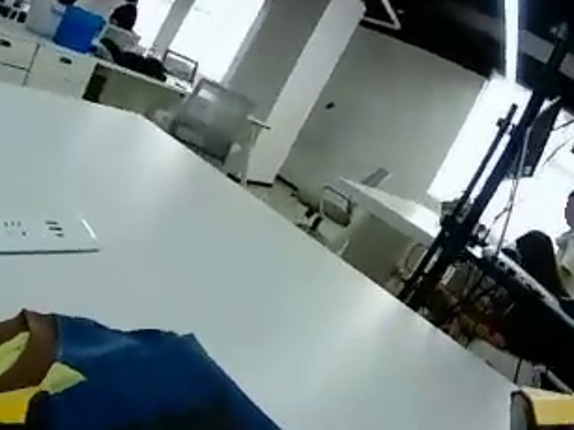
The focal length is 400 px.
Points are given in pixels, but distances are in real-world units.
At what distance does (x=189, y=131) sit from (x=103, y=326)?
2.523 metres

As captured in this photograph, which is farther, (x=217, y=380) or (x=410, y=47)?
(x=410, y=47)

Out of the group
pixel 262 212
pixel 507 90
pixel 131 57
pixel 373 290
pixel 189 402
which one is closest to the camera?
pixel 189 402

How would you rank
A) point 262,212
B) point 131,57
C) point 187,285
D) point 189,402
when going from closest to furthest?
1. point 189,402
2. point 187,285
3. point 262,212
4. point 131,57

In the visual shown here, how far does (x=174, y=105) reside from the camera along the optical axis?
268.9 centimetres

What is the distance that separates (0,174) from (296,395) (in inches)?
14.45

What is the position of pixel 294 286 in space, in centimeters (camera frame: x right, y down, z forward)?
(0.9, 8.7, 47.4)

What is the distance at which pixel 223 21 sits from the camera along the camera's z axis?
5.239 metres

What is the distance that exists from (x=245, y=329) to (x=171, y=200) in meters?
0.264

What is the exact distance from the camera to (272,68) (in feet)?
13.400

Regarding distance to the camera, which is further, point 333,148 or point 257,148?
point 333,148

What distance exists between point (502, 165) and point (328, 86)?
4592 mm

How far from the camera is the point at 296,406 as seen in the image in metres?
0.269

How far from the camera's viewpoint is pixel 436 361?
0.467m

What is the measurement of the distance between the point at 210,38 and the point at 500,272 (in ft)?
18.304

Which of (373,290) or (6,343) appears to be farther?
(373,290)

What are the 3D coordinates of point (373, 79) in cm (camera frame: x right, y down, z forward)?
(111.7, -175.8, 481.8)

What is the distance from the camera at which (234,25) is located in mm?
5163

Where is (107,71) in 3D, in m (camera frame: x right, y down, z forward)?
(-1.161, -0.942, 2.260)

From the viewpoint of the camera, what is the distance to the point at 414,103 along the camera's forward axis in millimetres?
4597

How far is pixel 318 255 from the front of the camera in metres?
0.638

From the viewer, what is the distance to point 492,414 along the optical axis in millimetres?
395

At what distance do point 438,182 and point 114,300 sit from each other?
4.624 meters
